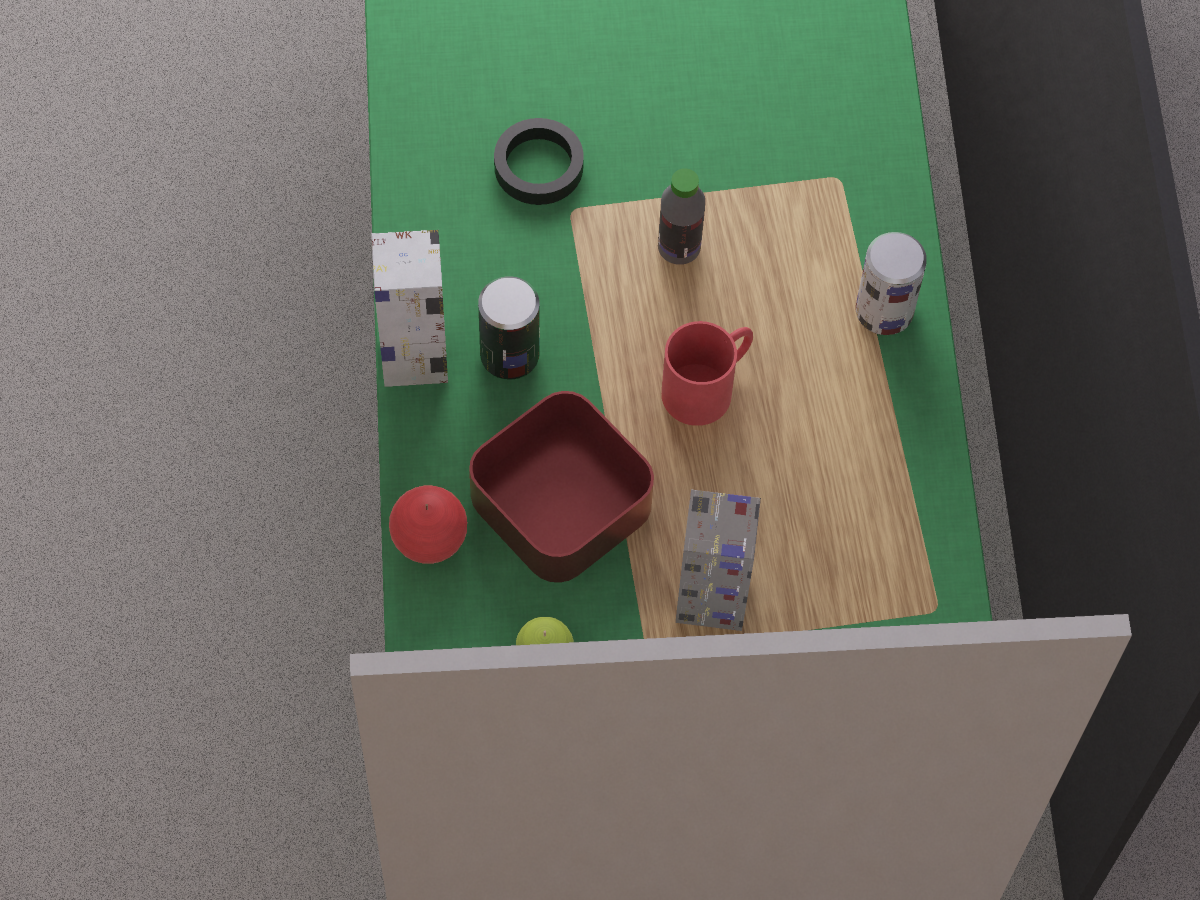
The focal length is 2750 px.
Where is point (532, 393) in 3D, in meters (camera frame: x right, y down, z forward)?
(-0.075, -0.063, 3.043)

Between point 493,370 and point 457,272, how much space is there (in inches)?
5.58

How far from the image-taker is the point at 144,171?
4.147 metres

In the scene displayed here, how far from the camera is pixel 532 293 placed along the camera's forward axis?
9.710ft

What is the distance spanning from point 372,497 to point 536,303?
3.329 feet

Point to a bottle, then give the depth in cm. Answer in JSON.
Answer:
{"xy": [681, 218], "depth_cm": 303.2}

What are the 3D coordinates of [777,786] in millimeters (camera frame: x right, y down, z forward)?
(171, 324, 2642)

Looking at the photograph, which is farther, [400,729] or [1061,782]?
[1061,782]

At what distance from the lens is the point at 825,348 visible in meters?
3.076

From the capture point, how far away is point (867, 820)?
2.750m

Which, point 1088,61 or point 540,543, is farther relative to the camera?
point 1088,61

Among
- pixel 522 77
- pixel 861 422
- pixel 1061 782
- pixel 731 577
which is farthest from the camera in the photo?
pixel 1061 782

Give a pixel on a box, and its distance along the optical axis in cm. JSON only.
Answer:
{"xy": [410, 307], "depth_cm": 288.9}

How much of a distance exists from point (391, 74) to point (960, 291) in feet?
3.855

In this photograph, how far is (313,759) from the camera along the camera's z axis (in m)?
3.732

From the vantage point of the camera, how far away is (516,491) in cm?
298.5

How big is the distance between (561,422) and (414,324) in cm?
21.2

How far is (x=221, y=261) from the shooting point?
4080 mm

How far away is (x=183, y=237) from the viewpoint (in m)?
4.097
